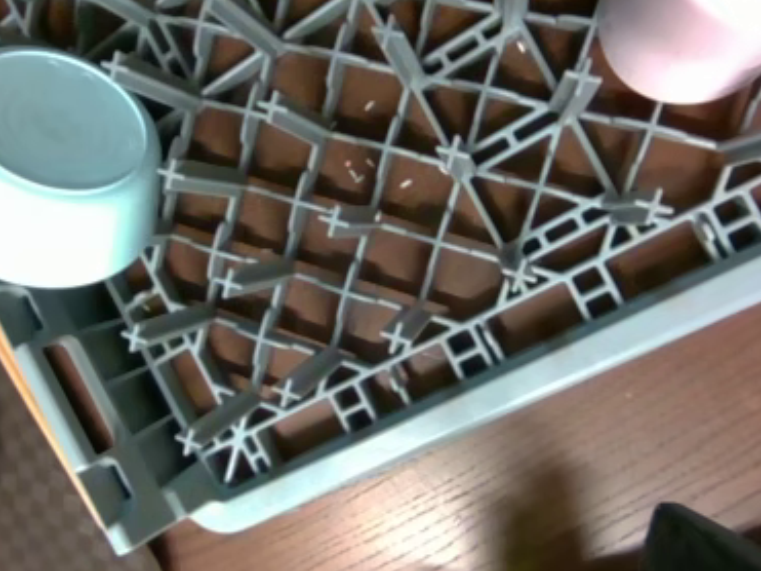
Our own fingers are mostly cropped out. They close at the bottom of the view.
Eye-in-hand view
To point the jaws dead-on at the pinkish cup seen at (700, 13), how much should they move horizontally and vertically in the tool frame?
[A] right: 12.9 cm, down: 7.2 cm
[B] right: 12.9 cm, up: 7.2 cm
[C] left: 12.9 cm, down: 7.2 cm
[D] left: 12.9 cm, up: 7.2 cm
B
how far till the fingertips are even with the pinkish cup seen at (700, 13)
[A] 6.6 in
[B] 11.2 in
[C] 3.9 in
A
